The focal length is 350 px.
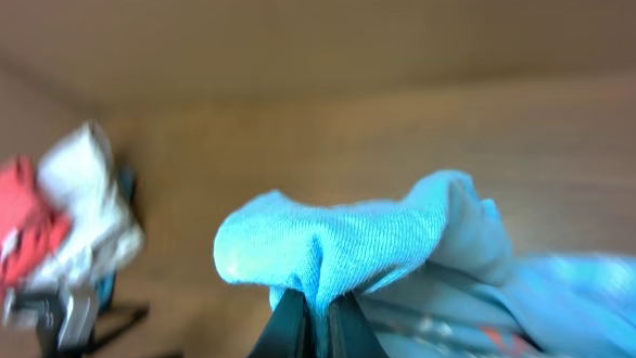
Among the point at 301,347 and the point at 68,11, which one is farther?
the point at 68,11

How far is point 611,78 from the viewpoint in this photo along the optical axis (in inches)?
17.65

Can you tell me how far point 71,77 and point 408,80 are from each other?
2.496ft

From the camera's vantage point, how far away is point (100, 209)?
0.62 metres

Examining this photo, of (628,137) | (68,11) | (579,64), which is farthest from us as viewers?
(68,11)

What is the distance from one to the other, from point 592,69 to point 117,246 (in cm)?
81.4

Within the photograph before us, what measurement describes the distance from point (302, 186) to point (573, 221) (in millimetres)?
366

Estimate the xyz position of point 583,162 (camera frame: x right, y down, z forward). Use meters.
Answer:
(0.325, -0.021, 0.427)

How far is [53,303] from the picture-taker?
32.2 centimetres

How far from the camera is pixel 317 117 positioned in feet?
2.02

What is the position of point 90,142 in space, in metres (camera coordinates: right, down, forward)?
(-0.430, -0.069, 0.659)

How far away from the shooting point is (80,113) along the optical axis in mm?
930

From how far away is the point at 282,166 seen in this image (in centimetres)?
60.5

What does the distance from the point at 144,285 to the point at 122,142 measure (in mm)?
364

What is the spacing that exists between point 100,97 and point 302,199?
0.64 metres

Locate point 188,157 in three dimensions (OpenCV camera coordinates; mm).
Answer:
(-260, -43, 706)

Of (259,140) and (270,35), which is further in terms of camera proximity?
(259,140)

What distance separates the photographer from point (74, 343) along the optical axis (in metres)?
0.33

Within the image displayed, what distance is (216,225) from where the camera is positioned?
61.3cm

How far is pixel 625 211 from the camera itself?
1.288 ft

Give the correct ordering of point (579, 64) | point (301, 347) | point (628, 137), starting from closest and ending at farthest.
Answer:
point (301, 347)
point (628, 137)
point (579, 64)

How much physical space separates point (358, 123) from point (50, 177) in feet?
1.88
